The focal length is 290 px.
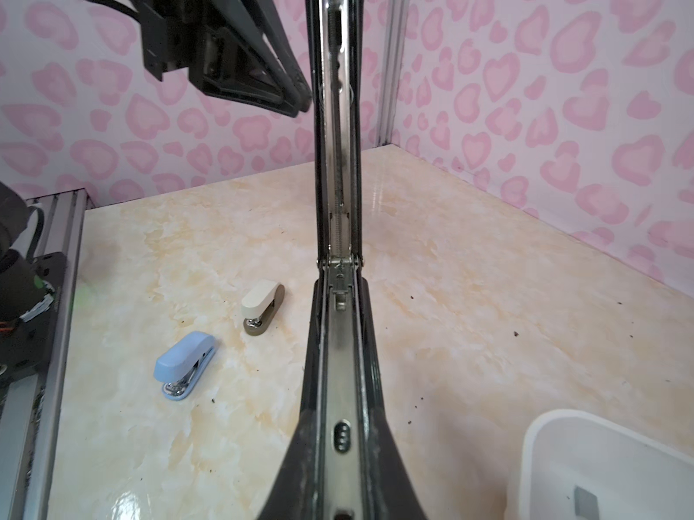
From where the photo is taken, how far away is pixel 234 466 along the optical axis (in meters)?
0.237

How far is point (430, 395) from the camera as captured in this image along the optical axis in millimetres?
289

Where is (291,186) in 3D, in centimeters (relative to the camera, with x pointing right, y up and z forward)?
(-11.6, 14.3, 60.7)

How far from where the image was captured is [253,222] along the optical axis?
19.80 inches

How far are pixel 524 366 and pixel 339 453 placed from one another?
316 mm

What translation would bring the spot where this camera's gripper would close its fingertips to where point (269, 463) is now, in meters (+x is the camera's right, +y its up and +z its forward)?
(-0.061, -0.108, 0.146)

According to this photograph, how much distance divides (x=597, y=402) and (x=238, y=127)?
0.745 m

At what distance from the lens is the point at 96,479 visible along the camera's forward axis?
22.6cm

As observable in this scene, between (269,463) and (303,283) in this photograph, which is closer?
(269,463)

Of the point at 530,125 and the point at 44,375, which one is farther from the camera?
the point at 530,125

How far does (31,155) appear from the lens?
50.3 centimetres

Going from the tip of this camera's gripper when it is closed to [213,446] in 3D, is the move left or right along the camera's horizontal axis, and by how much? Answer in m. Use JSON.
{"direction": "left", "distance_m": 0.111}

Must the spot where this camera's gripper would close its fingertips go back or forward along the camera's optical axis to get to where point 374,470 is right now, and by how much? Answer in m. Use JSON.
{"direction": "back", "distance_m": 0.033}

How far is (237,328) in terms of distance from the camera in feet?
1.110

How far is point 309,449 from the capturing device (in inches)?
2.57

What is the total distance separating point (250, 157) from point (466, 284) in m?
0.571

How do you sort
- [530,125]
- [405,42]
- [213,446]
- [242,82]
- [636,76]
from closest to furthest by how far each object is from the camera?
1. [242,82]
2. [213,446]
3. [636,76]
4. [530,125]
5. [405,42]

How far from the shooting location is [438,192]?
0.608 m

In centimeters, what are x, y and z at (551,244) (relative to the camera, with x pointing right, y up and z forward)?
(33.2, 2.4, 48.6)

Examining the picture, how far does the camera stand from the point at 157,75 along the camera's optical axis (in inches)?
8.01

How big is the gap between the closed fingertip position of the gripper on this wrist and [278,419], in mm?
201

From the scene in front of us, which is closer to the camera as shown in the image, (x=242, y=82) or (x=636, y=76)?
(x=242, y=82)

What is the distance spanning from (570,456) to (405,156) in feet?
2.148

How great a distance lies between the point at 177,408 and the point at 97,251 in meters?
0.305

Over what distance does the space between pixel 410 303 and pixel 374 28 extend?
0.665 m

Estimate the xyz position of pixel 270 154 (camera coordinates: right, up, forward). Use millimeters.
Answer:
(-194, 251, 734)

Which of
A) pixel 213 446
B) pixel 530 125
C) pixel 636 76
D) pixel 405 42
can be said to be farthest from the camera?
pixel 405 42
